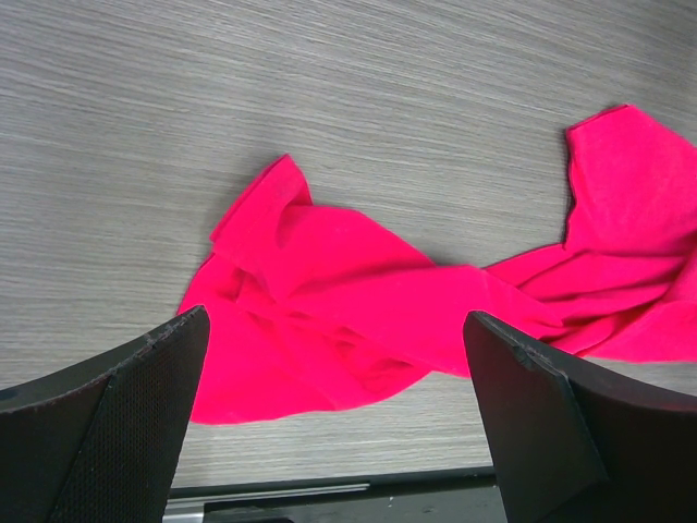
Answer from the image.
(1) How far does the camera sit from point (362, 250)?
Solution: 0.310 metres
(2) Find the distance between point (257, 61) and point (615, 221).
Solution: 0.358 metres
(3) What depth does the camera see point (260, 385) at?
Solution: 0.311 metres
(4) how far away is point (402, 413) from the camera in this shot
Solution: 0.362 metres
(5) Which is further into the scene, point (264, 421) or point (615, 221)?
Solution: Point (615, 221)
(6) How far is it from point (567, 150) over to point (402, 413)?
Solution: 0.281 metres
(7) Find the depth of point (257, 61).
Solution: 0.300 metres
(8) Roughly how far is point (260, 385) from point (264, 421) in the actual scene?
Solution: 0.034 metres
